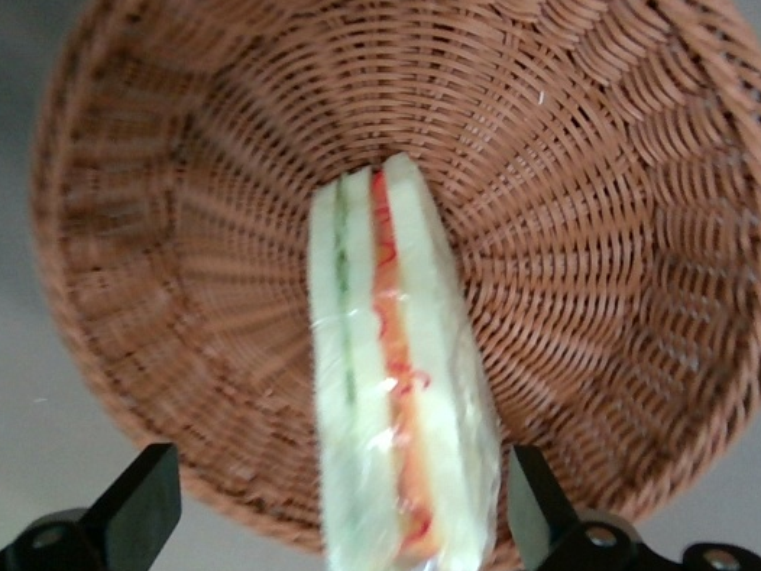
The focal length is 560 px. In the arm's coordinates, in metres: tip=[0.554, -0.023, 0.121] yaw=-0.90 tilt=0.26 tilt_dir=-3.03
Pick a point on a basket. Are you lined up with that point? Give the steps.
Basket: pixel (604, 194)
Where the gripper would land: (364, 400)
Offset right in the image ≈ 0.086 m
Offset up in the image ≈ 0.053 m
Image right, in the arm's axes = (cos(yaw), sin(yaw)) = (cos(-0.90), sin(-0.90)) = (0.622, -0.783)
Image up, in the arm's axes = (-sin(yaw), cos(yaw)) = (0.783, 0.622)
Move = offset right × image right + offset up × image up = 0.086 × (0.622, -0.783) + 0.053 × (0.783, 0.622) = (0.095, -0.034) m
Target = tip + move = (0.554, -0.023) + (0.095, -0.034) = (0.649, -0.057) m
Length of the move = √(0.095² + (-0.034)²) = 0.101 m
Lined up (within 0.02 m)? 0.101 ≥ 0.02, so no
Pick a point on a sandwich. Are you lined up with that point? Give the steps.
Sandwich: pixel (395, 380)
Where the gripper would land: (364, 400)
Offset right in the image ≈ 0.010 m
Offset up in the image ≈ 0.008 m
Image right, in the arm's axes = (cos(yaw), sin(yaw)) = (cos(-0.90), sin(-0.90)) = (0.622, -0.783)
Image up, in the arm's axes = (-sin(yaw), cos(yaw)) = (0.783, 0.622)
Move = offset right × image right + offset up × image up = 0.010 × (0.622, -0.783) + 0.008 × (0.783, 0.622) = (0.012, -0.003) m
Target = tip + move = (0.554, -0.023) + (0.012, -0.003) = (0.566, -0.026) m
Length of the move = √(0.012² + (-0.003)²) = 0.012 m
Lined up (within 0.02 m)? 0.012 < 0.02, so yes
